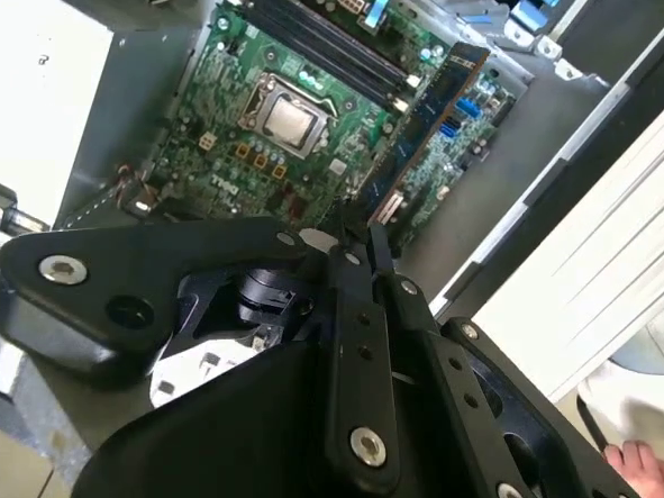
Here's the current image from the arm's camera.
Question: Which is farther from the spot the photo was taken from, point column 56, row 317 or point column 620, row 413?
A) point column 56, row 317
B) point column 620, row 413
Answer: B) point column 620, row 413

Question: I want the one farther from the camera, point column 601, row 271 or point column 579, row 100.
A) point column 601, row 271
B) point column 579, row 100
Answer: A) point column 601, row 271

Question: Which object, point column 351, row 376 or point column 339, row 216, has more distance to the camera?
A) point column 351, row 376
B) point column 339, row 216
Answer: B) point column 339, row 216

Question: Say the depth of point column 48, row 190.
A) 115.0 centimetres
B) 27.2 centimetres
C) 55.9 centimetres
D) 236.7 centimetres
Answer: B) 27.2 centimetres

Question: Please give distance of point column 339, row 216 from point column 56, row 317.
A) 4.9 centimetres
B) 9.7 centimetres
C) 19.3 centimetres
D) 2.5 centimetres
Answer: B) 9.7 centimetres

Question: Point column 601, row 271 to point column 48, row 190, how far?
A) 104.9 centimetres
B) 218.7 centimetres
C) 24.1 centimetres
D) 50.3 centimetres
Answer: D) 50.3 centimetres

